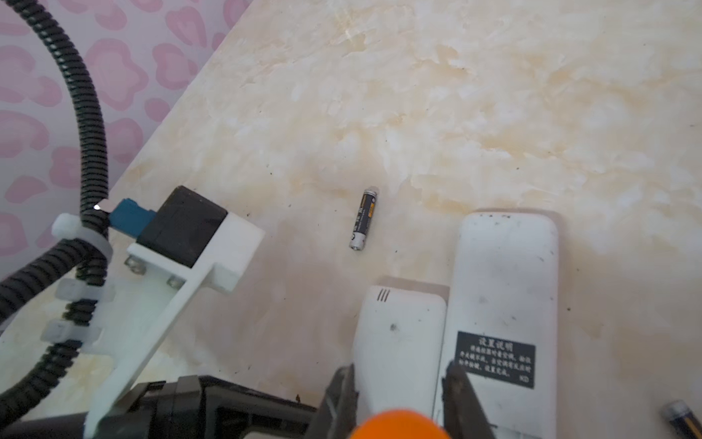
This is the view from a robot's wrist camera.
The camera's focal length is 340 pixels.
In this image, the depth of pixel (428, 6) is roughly 0.312 meters.
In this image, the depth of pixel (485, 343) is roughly 0.161 meters.
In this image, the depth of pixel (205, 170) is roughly 0.388 meters.
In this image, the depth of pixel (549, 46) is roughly 0.226 meters.
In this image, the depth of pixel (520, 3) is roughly 0.255 meters.
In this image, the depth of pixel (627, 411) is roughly 0.135 meters.
